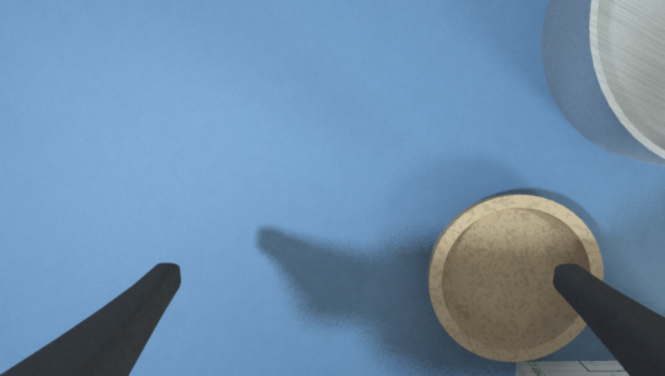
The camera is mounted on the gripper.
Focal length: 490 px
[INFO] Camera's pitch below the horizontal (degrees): 82 deg
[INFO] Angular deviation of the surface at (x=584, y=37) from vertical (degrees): 0 deg
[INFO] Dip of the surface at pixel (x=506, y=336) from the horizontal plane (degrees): 72 deg
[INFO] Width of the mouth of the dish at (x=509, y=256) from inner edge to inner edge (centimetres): 4.6 cm
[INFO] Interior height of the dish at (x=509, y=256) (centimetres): 1.0 cm
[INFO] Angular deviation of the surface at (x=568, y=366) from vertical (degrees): 0 deg
